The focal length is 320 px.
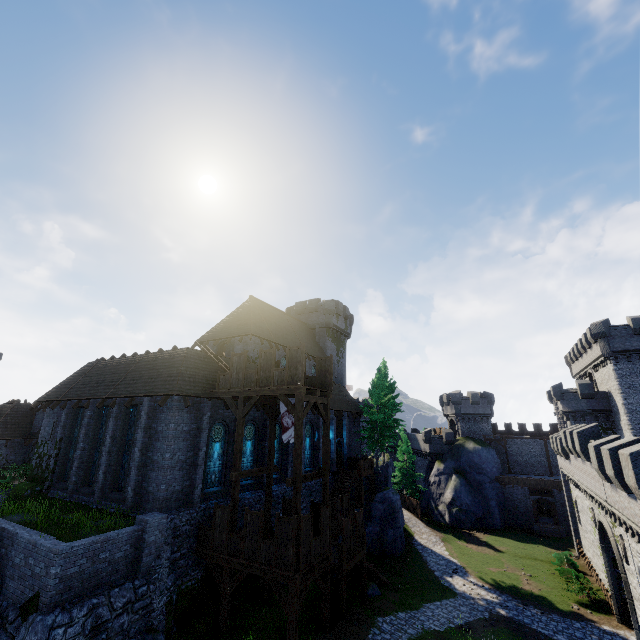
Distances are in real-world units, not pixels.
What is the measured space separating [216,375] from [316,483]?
14313 millimetres

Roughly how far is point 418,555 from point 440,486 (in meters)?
15.3

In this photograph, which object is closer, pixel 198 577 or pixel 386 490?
pixel 198 577

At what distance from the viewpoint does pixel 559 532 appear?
37375 millimetres

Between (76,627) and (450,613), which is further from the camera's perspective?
(450,613)

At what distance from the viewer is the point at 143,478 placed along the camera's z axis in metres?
17.4

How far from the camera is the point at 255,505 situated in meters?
21.2

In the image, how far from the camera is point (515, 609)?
2284 centimetres

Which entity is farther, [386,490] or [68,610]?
[386,490]

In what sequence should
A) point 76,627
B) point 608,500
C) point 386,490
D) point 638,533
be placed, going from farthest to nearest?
1. point 386,490
2. point 608,500
3. point 638,533
4. point 76,627

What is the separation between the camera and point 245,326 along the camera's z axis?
29469 millimetres

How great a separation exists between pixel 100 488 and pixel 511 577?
32.6 metres

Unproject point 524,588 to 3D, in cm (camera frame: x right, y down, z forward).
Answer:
(1653, 2170, 2586)

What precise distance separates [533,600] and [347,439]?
61.9ft

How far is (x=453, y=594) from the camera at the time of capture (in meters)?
24.7

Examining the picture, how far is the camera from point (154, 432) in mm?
17938

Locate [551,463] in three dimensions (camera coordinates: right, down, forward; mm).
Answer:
(33640, 20852, 46500)

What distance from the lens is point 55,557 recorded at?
38.7 feet

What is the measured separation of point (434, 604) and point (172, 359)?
24.8m

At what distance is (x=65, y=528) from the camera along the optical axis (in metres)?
14.4

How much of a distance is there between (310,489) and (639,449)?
22006 millimetres

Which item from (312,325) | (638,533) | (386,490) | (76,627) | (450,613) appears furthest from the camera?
(312,325)

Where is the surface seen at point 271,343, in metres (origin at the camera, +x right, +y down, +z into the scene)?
(-4.59, 2.23, 30.31)
